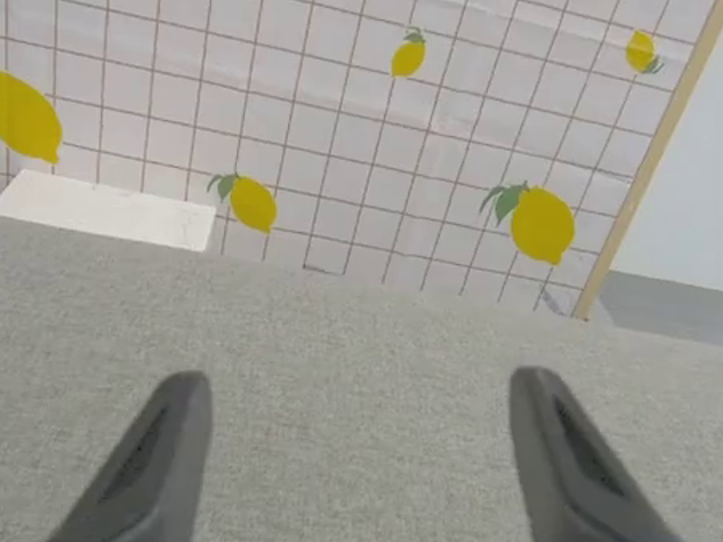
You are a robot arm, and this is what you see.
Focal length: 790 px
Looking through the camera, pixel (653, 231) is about 1.14 m away.
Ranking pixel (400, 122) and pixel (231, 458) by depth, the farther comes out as pixel (400, 122).
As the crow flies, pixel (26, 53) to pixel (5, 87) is 0.05 m.
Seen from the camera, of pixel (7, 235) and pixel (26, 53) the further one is pixel (26, 53).
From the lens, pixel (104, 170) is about 0.87 m away.
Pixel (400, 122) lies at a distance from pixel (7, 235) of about 0.56 m.
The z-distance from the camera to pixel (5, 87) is 0.82 m.
